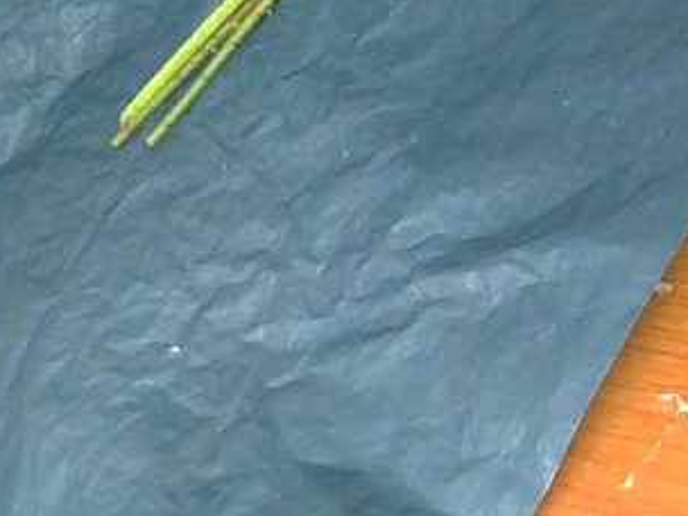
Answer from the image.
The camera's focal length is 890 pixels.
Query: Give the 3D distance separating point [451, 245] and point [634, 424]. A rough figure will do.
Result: approx. 9 centimeters
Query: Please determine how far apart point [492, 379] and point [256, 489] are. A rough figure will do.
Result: approx. 11 centimeters
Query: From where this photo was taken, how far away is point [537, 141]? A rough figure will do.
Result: approx. 31 centimeters
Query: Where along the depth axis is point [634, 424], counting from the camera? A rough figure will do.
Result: approx. 28 centimeters
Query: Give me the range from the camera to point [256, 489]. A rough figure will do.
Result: approx. 34 centimeters
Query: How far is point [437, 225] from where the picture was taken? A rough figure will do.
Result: approx. 33 centimeters
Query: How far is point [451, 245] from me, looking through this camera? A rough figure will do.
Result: approx. 32 centimeters
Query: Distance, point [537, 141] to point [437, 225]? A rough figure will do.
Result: approx. 5 centimeters
